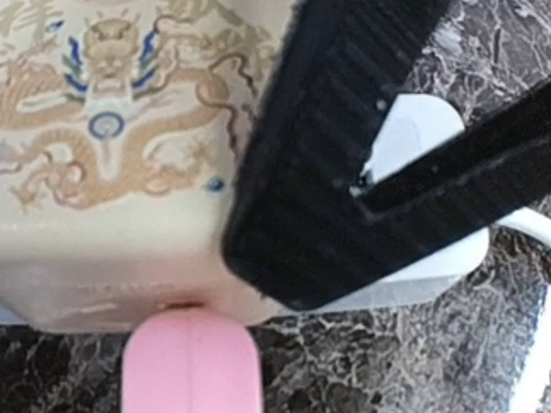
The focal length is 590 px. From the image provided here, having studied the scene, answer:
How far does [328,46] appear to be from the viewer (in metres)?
0.057

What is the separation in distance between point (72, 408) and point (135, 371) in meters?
0.088

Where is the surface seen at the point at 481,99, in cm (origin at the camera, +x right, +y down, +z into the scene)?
(7.0, -3.5, 18.8)

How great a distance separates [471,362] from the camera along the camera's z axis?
0.156m

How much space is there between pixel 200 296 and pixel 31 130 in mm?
32

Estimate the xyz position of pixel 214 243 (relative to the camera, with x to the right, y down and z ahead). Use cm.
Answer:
(-0.7, 0.4, 6.7)

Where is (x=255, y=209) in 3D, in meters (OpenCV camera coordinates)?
(-0.002, 0.000, 0.066)

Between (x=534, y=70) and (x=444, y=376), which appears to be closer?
(x=444, y=376)

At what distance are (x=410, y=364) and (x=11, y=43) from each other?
0.420ft

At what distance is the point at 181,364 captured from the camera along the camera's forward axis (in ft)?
0.225

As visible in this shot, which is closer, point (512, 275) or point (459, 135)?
point (459, 135)

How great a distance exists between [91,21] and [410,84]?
0.134 metres

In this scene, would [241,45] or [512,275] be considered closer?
[241,45]

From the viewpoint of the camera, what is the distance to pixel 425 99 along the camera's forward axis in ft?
0.474

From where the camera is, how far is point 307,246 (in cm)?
7.1

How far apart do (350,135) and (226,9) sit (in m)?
0.028

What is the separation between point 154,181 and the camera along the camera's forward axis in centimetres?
6.7

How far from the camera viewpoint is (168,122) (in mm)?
70

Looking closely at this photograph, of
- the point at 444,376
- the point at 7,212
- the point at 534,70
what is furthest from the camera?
the point at 534,70

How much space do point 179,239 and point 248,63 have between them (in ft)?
0.081

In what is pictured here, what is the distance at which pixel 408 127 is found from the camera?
0.140 m

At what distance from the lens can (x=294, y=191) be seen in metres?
0.066

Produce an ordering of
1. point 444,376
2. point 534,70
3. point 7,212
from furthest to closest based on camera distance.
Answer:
point 534,70 > point 444,376 > point 7,212
